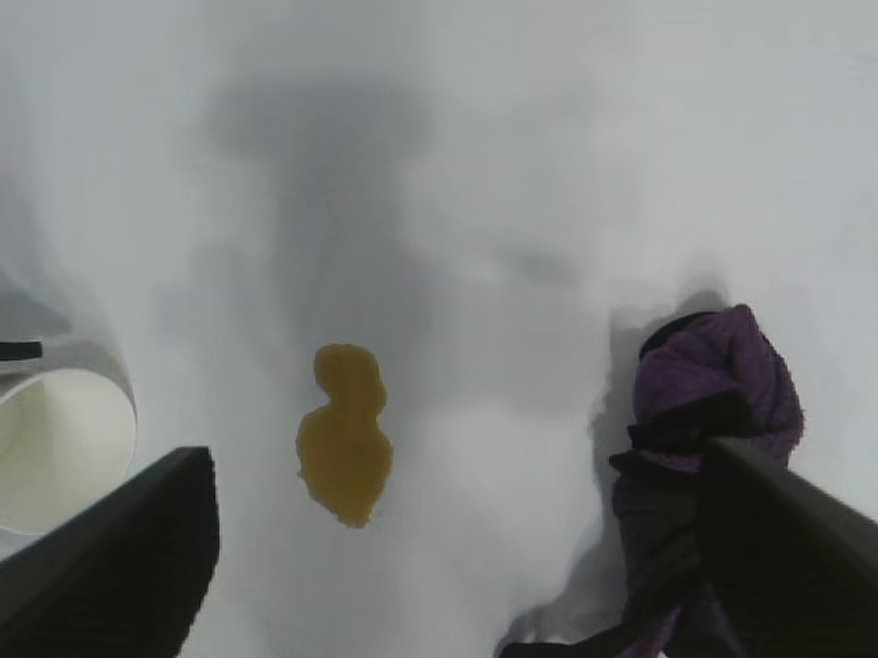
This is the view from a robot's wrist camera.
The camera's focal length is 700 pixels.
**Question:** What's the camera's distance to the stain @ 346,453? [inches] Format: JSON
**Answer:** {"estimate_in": 11.3}

